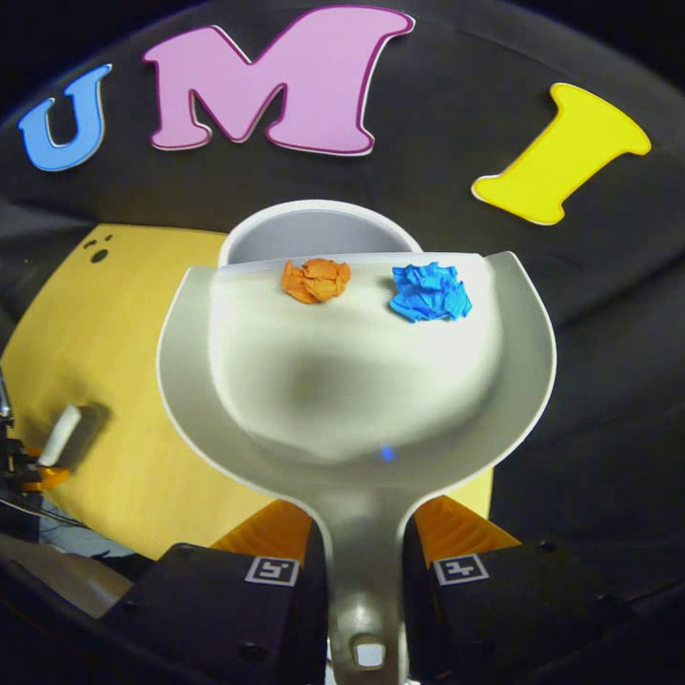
For my lab report, what is the width of the blue paper wad at column 428, row 291, in cm? No need to be exact. -> About 4 centimetres.
The blue paper wad at column 428, row 291 is how far from the camera, in cm? No need to be exact. -> About 17 centimetres.
Depth-wise, which is further back, the dustpan at column 359, row 371 or the desktop at column 130, row 381? -> The desktop.
Which is nearer to us in this shot, the garbage bin at column 311, row 228 or the orange paper wad at column 318, row 279? -> The orange paper wad.
